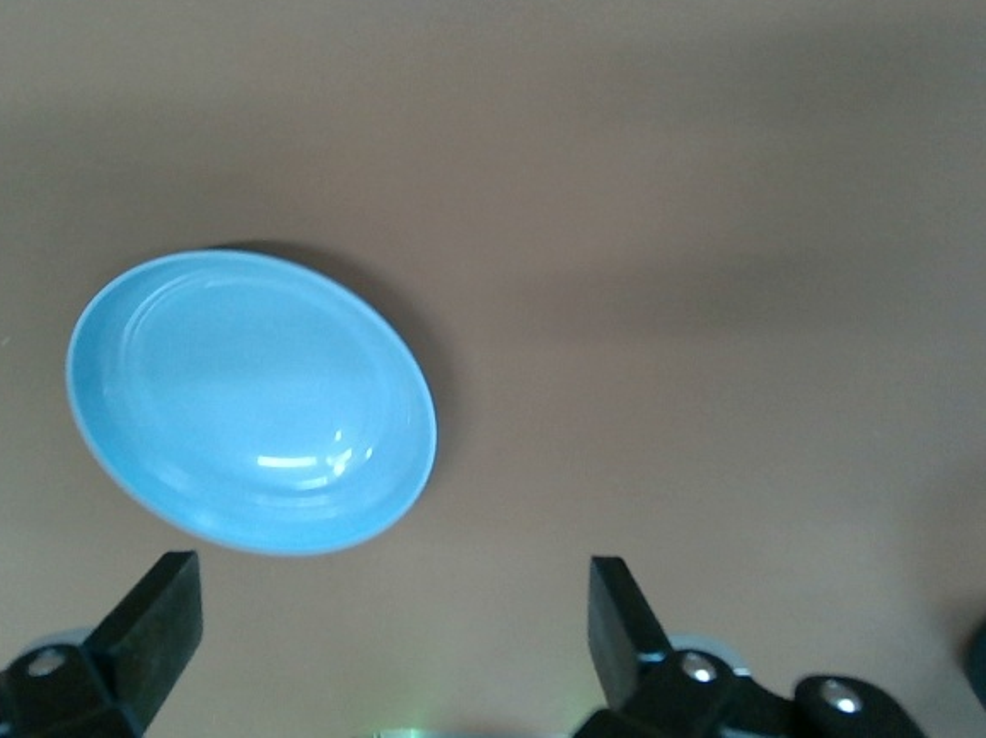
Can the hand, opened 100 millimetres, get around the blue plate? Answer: No
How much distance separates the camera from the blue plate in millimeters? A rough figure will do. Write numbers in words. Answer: Three hundred seventy-one millimetres
